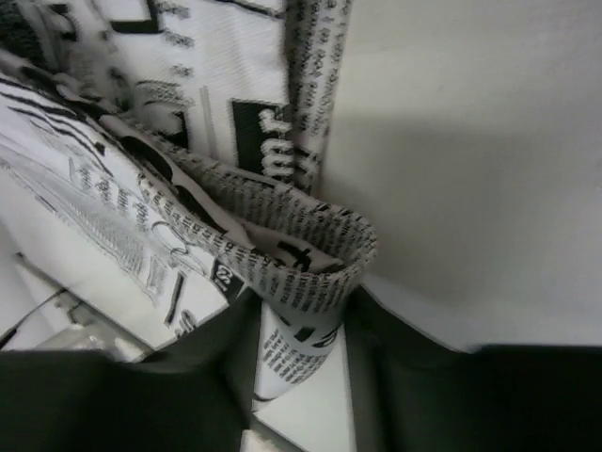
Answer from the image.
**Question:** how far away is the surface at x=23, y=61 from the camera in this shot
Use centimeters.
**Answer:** 15.2 cm

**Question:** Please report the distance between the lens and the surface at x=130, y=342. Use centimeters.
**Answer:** 45.9 cm

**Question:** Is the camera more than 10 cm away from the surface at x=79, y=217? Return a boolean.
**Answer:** true

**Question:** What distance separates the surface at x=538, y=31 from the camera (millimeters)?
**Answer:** 88 mm

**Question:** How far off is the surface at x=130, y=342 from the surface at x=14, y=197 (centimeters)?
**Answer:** 25.9 cm

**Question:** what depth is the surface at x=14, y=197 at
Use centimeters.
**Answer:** 50.7 cm

